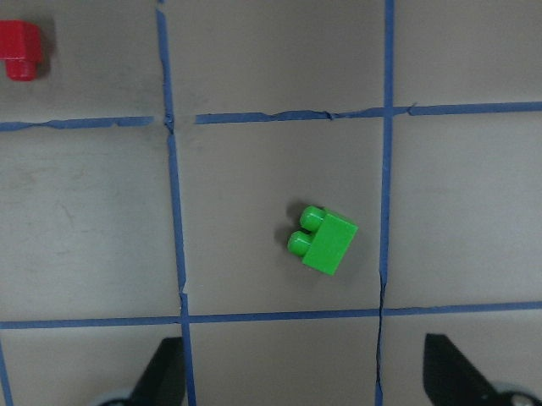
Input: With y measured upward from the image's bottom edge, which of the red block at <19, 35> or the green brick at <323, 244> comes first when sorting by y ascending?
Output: The green brick
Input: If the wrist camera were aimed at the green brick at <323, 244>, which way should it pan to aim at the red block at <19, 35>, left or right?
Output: Left
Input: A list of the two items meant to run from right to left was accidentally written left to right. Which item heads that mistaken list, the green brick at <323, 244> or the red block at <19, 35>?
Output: The red block
